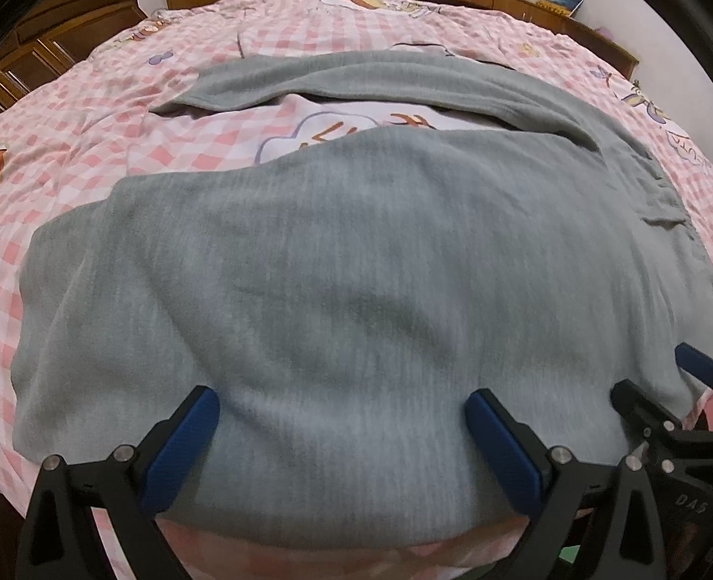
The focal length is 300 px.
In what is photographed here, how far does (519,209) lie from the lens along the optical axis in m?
0.125

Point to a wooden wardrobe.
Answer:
[35,57]

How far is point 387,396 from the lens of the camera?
0.099 m

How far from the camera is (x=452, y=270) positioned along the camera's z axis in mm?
115

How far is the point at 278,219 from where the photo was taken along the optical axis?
11.6 cm

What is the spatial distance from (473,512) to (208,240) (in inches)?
5.86

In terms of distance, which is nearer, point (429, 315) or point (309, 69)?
point (429, 315)

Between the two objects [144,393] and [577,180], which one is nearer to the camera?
[144,393]

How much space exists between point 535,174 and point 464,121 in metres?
0.068

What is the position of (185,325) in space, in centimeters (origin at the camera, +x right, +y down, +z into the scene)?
(-6.5, 1.3, 9.9)

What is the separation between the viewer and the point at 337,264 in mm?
111

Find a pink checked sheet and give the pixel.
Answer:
(84, 131)

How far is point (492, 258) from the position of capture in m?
0.118

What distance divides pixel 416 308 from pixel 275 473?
78 mm

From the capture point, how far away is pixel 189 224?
0.364 ft

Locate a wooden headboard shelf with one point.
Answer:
(512, 5)

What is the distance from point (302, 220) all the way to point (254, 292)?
0.035 meters

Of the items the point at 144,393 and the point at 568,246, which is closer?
the point at 144,393

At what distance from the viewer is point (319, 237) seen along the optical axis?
4.50 inches

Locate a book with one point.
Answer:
[558,1]

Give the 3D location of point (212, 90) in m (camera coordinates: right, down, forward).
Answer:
(-0.128, -0.186, 0.207)
